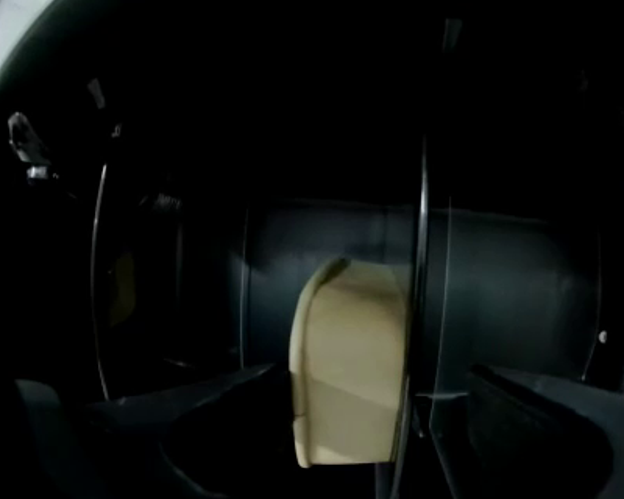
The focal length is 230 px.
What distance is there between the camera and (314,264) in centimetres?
32.2

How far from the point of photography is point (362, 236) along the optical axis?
307mm

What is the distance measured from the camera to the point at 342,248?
31.3 cm

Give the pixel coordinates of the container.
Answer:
(337,343)

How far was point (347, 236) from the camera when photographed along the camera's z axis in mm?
312
